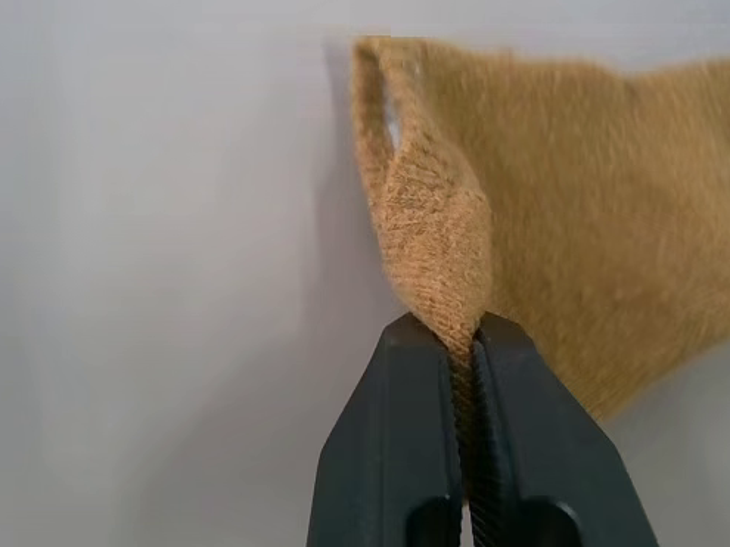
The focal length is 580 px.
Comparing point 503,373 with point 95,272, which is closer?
point 503,373

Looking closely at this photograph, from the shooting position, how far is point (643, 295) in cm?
11.4

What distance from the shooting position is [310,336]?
0.355ft

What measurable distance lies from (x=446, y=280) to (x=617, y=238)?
0.05 meters

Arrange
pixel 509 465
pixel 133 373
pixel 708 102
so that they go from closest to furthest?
pixel 509 465 → pixel 133 373 → pixel 708 102

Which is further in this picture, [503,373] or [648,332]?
[648,332]

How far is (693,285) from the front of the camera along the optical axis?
118 mm

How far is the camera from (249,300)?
0.11m

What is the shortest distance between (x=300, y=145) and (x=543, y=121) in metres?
0.05

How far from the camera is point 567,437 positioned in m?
0.07

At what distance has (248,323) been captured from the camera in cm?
10.7

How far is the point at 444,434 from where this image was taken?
0.214ft

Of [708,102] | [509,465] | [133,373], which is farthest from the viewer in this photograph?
[708,102]

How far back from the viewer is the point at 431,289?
86mm

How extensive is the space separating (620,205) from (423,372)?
0.240ft

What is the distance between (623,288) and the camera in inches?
4.48

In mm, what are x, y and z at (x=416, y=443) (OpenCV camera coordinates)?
(6, 19, 64)

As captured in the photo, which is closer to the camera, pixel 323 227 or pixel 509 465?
pixel 509 465

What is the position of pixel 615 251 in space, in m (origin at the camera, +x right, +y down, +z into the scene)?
(0.051, -0.005, 0.117)

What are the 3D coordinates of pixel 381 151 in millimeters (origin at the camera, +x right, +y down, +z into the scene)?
(3, -23, 111)

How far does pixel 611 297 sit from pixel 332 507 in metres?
0.08

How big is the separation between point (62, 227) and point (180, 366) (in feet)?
0.11

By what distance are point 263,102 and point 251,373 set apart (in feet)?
0.18
